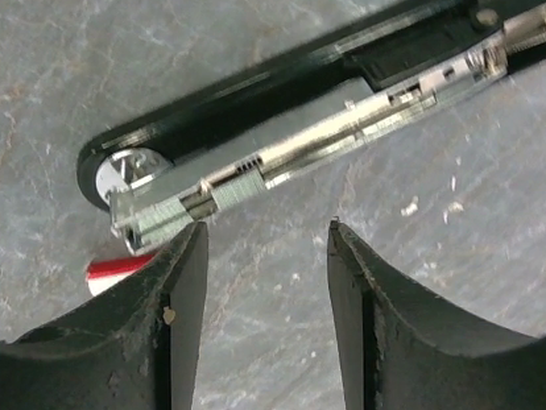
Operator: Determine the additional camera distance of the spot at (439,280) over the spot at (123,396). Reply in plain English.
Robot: The range offset of the spot at (439,280) beyond the spot at (123,396) is 8.8 in.
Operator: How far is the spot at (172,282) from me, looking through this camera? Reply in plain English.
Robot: Judging by eye, the spot at (172,282) is 4.0 in from the camera.
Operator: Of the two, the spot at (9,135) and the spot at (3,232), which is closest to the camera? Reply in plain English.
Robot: Checking the spot at (9,135) against the spot at (3,232), the one with less depth is the spot at (9,135).
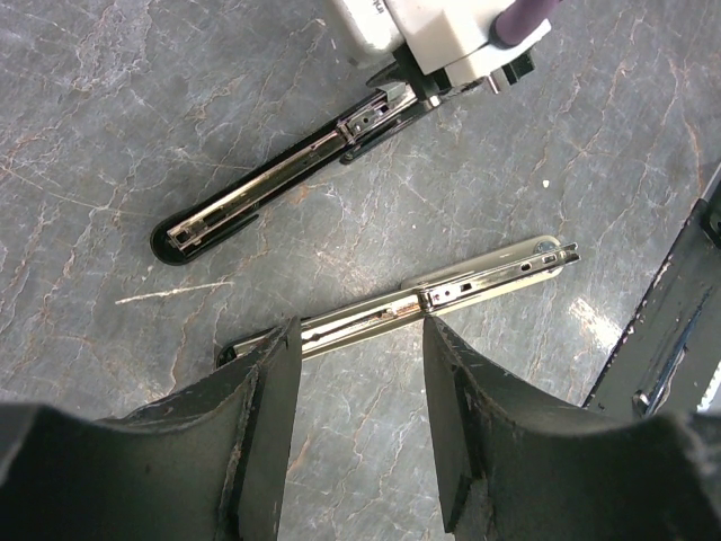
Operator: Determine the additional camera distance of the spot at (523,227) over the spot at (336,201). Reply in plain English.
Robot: The range offset of the spot at (523,227) beyond the spot at (336,201) is 2.2 in.
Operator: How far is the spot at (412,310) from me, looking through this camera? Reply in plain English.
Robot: Judging by eye, the spot at (412,310) is 12.1 in from the camera.
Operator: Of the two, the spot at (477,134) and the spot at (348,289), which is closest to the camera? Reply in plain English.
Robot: Checking the spot at (477,134) against the spot at (348,289), the one with less depth is the spot at (348,289).
